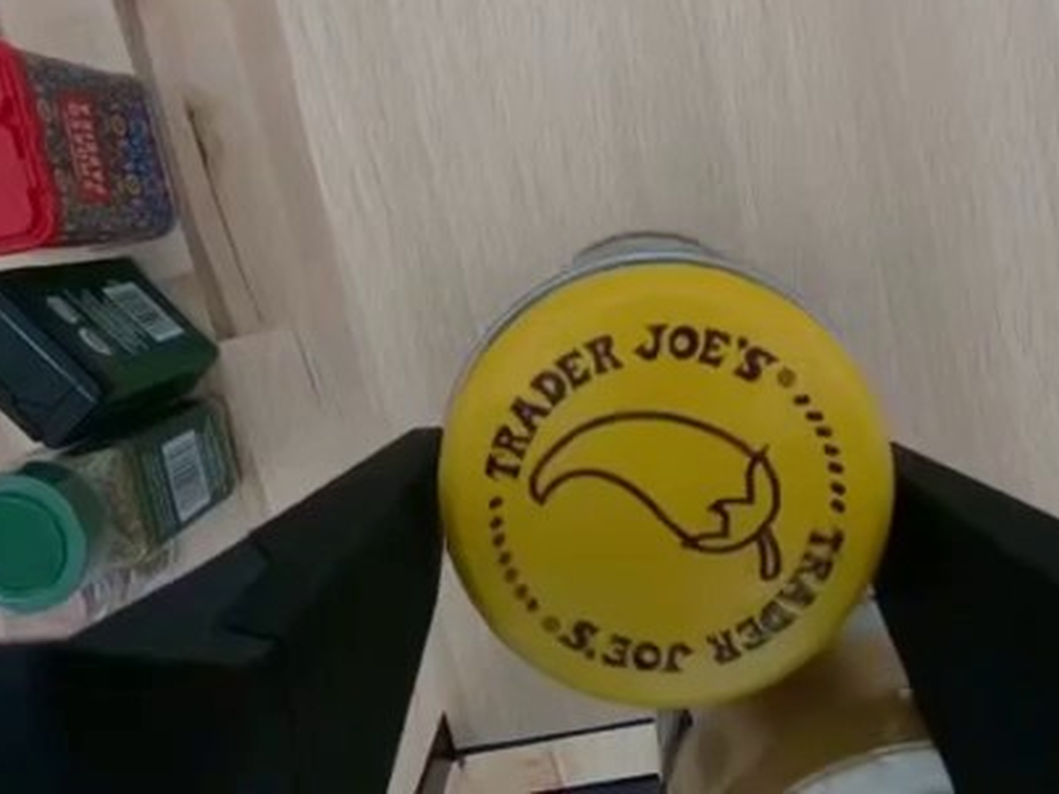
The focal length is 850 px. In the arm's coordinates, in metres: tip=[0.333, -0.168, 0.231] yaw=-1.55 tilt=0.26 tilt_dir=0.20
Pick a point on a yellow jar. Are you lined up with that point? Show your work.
Yellow jar: at (663, 469)
Where the gripper would land: (659, 473)
Error right in the image: about -0.001 m
Error up in the image: about 0.007 m
Image right, in the arm's axes = (cos(yaw), sin(yaw)) = (cos(-1.55), sin(-1.55)) = (0.021, -1.000)
Image up, in the arm's axes = (-sin(yaw), cos(yaw)) = (1.000, 0.021)
Move = error right * image right + error up * image up = -0.001 * (0.021, -1.000) + 0.007 * (1.000, 0.021) = (0.007, 0.001) m
New position = tip + move = (0.333, -0.168) + (0.007, 0.001) = (0.340, -0.167) m
Distance to move = sqrt(0.007^2 + 0.001^2) = 0.007 m
Lined up (within 0.02 m)? 0.007 < 0.02, so yes
